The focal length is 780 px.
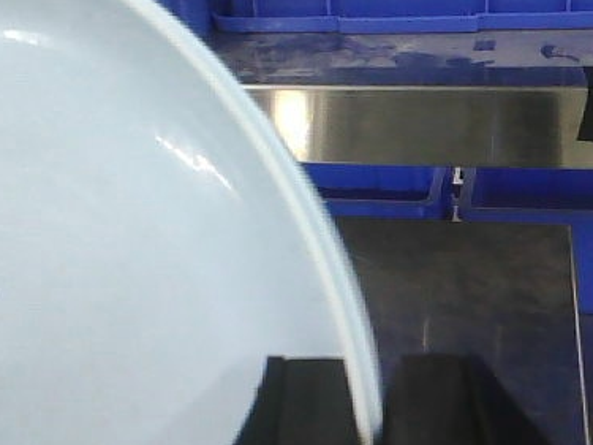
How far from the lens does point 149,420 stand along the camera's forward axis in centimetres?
16.4

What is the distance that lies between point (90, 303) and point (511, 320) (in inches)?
13.38

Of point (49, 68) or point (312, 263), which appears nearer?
point (312, 263)

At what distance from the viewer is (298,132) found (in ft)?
1.831

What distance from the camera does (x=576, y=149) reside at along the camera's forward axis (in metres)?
0.504

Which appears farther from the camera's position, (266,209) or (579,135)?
(579,135)

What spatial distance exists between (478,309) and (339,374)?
38.0 cm

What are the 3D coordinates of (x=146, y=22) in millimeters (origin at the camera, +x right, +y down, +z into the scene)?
(-25, -33, 134)

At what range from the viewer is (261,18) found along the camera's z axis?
70.7 cm

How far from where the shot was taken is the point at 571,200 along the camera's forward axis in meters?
1.157

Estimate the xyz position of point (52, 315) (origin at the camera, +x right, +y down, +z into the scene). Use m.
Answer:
(-0.050, 0.019, 0.170)

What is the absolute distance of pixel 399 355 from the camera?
1.481 feet

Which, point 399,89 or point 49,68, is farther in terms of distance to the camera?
point 399,89

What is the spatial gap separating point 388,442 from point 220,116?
6.5 centimetres

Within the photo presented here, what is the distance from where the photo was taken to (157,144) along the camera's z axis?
15.4 cm

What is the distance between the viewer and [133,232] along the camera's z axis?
162mm

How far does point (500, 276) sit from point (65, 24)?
0.392 meters

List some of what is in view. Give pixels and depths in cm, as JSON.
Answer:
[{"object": "shelf rail", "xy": [465, 129], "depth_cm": 51.9}, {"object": "plate", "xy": [71, 274], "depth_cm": 16.8}]
